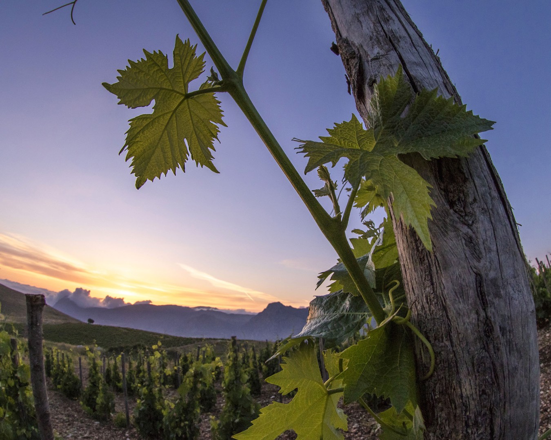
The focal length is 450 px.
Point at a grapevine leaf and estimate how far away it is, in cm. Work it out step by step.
Location: (395, 140)
Edges: (305, 171), (492, 122)
Size in the image = sqrt((492 - 305)^2 + (171 - 122)^2) = 193 px
Physical size ≈ 12.0 cm
Depth = focal length * physical size / size in the image = 450 * 12.0 / 193 = 28.0 cm
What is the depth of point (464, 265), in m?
0.279
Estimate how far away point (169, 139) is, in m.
0.297
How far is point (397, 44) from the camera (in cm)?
29.2
